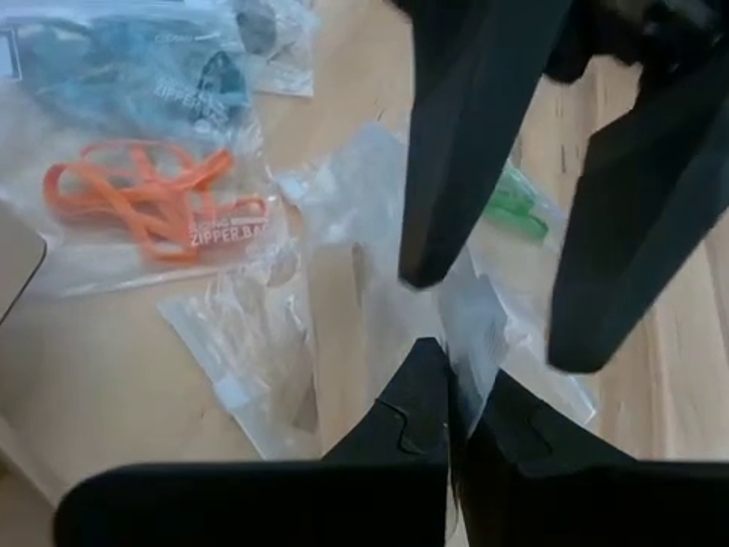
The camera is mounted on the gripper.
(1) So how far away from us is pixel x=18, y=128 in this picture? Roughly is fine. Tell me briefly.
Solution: Roughly 0.26 meters from the viewpoint.
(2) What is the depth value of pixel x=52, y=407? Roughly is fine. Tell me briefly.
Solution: It's about 0.19 meters away.
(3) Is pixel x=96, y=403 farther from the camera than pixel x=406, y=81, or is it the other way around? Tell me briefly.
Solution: The farther one is pixel x=406, y=81.
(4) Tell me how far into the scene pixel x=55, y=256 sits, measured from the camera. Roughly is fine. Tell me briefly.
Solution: Its depth is about 0.23 meters.
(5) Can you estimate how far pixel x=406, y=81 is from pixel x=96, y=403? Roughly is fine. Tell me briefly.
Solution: Roughly 0.31 meters in a straight line.
